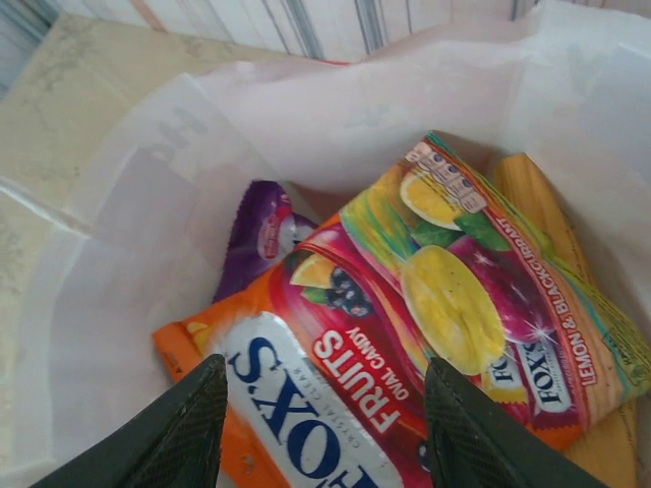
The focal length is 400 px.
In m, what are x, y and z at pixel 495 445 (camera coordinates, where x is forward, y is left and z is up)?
(0.061, -0.027, -0.031)

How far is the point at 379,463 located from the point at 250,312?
2.98 inches

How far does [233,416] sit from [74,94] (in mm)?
617

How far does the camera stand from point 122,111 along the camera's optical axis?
0.543 meters

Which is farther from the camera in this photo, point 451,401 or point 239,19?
point 239,19

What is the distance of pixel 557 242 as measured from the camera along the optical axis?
0.551ft

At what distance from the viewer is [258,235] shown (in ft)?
0.664

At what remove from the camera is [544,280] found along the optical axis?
0.153m

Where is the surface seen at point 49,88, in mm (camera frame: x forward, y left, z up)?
(613, 423, 236)

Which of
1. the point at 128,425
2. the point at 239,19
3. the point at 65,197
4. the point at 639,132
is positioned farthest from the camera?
the point at 65,197

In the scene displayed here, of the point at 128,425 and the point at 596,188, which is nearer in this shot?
the point at 128,425

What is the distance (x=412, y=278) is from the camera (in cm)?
15.8

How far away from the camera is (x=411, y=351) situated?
15.4cm

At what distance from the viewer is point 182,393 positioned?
0.076 metres

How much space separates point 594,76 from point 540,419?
0.390ft

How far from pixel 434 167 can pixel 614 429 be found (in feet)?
0.401

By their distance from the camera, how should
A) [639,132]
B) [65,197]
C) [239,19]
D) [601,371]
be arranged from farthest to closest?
[65,197]
[239,19]
[601,371]
[639,132]

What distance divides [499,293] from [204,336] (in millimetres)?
121

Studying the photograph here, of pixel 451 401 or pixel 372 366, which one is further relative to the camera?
pixel 372 366

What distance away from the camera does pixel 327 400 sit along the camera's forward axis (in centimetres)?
15.1

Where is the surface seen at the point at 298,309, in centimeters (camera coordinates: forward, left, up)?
(16.0, 1.0, -2.7)

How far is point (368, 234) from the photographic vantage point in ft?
0.539

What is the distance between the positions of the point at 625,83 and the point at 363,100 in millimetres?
84
